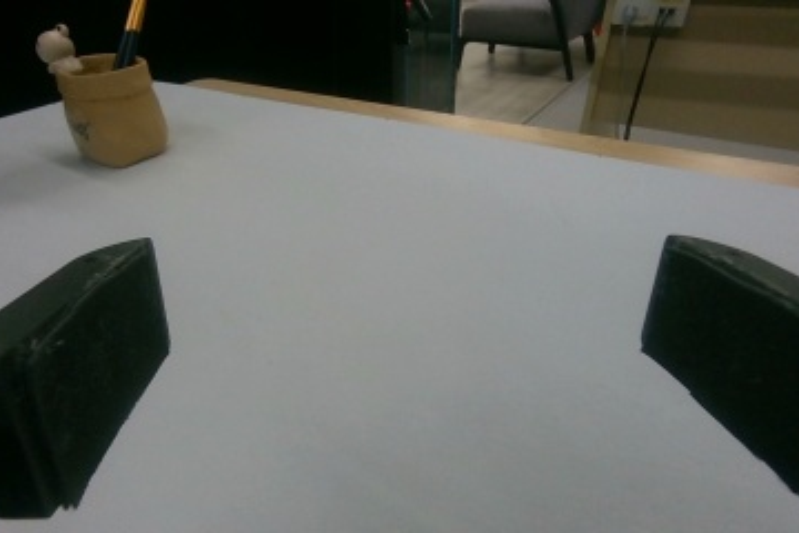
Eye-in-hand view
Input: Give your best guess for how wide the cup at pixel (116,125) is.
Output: Somewhere near 7.4 cm.
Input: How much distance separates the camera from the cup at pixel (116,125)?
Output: It's 39.2 cm away.
